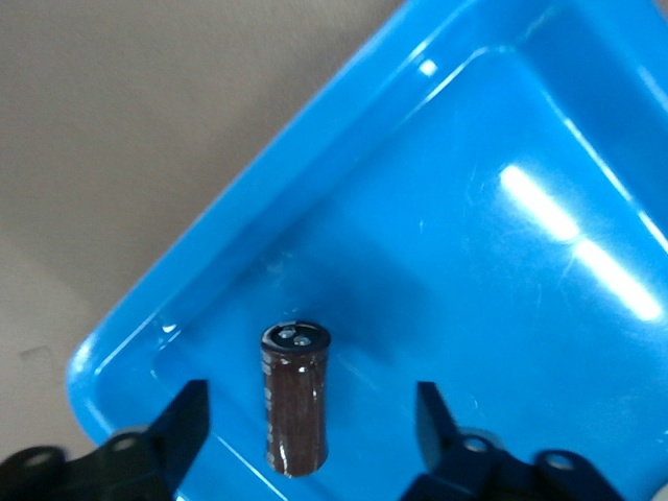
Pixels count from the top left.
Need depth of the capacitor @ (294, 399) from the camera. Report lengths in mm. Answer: Somewhere near 162 millimeters.
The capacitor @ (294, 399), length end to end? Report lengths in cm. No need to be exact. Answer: About 7 centimeters, I think.
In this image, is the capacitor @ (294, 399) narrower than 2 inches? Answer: yes
